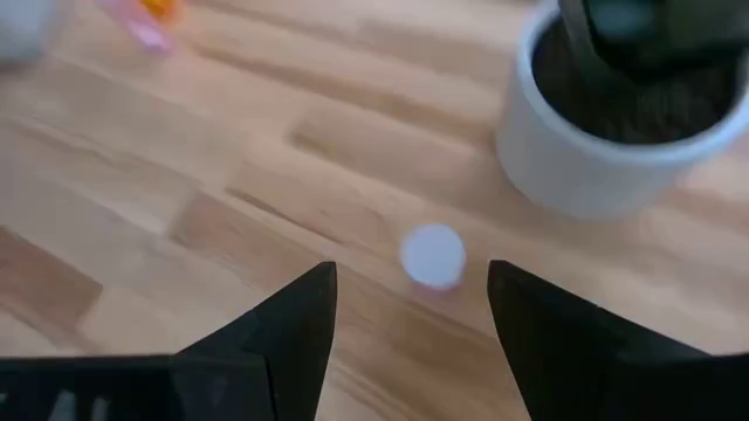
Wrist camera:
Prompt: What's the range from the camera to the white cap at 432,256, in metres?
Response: approximately 0.220 m

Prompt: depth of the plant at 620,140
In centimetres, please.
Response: approximately 15.4 cm

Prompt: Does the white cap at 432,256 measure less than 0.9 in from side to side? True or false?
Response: false

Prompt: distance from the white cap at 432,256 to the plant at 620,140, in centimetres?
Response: approximately 11.0 cm

